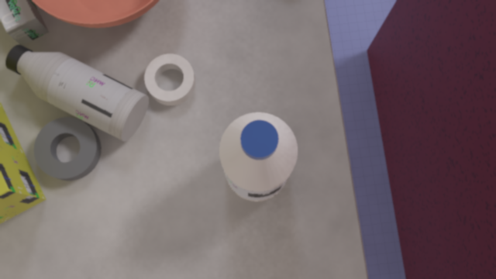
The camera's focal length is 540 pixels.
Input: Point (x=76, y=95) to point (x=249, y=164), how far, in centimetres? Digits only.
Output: 21.9
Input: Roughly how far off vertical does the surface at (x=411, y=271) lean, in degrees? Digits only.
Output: 0
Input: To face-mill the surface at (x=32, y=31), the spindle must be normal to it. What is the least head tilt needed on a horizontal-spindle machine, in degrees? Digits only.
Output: 0
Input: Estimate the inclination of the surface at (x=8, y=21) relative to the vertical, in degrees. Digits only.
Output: 90
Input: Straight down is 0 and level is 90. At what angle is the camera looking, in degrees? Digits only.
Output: 11
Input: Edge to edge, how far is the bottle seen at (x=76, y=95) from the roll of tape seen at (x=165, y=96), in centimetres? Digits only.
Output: 0.6
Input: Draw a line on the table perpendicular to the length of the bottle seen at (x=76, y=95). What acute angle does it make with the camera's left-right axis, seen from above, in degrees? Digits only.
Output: 62
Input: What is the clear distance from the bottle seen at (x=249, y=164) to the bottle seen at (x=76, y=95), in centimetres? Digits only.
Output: 10.4
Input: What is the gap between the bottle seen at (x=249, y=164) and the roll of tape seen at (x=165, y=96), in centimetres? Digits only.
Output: 7.7
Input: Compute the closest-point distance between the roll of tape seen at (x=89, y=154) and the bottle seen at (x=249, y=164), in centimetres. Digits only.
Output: 13.8
